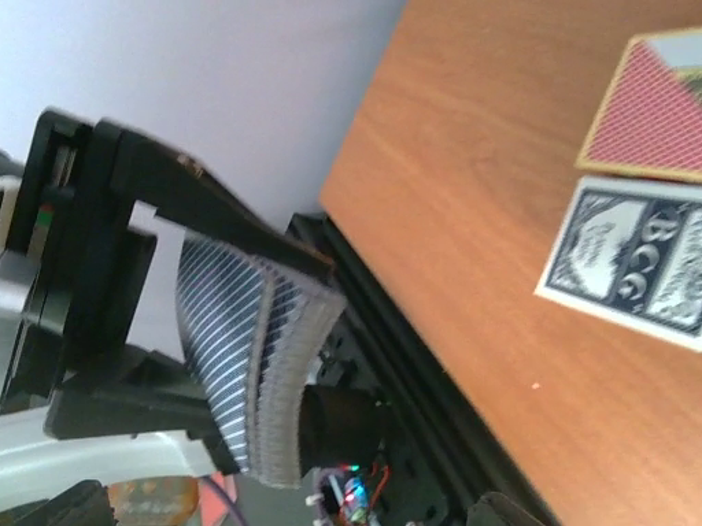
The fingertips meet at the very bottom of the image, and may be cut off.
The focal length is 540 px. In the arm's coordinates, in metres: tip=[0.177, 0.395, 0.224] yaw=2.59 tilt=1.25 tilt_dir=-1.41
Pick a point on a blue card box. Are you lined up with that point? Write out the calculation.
Blue card box: at (645, 259)
Spot straight below the gripper: right of the image
Error right in the image ~ -0.030 m
Error up in the image ~ 0.112 m
Image right, in the arm's axes = (cos(yaw), sin(yaw)) = (cos(2.59), sin(2.59)) = (-0.852, 0.524)
Image up, in the arm's axes = (-sin(yaw), cos(yaw)) = (-0.524, -0.852)
Move = error right * image right + error up * image up = -0.030 * (-0.852, 0.524) + 0.112 * (-0.524, -0.852) = (-0.033, -0.111) m
Target = tip + move = (0.177, 0.395) + (-0.033, -0.111) = (0.144, 0.284) m
Distance to move = sqrt((-0.033)**2 + (-0.111)**2) = 0.116 m
Lined up (within 0.02 m)? 0.116 >= 0.02, so no
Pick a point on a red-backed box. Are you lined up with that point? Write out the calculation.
Red-backed box: at (660, 111)
Spot straight below the gripper: right of the image
Error right in the image ~ -0.008 m
Error up in the image ~ 0.177 m
Image right, in the arm's axes = (cos(yaw), sin(yaw)) = (cos(2.59), sin(2.59)) = (-0.852, 0.524)
Image up, in the arm's axes = (-sin(yaw), cos(yaw)) = (-0.524, -0.852)
Move = error right * image right + error up * image up = -0.008 * (-0.852, 0.524) + 0.177 * (-0.524, -0.852) = (-0.086, -0.155) m
Target = tip + move = (0.177, 0.395) + (-0.086, -0.155) = (0.091, 0.240) m
Distance to move = sqrt((-0.086)**2 + (-0.155)**2) = 0.177 m
Lined up (within 0.02 m)? 0.177 >= 0.02, so no
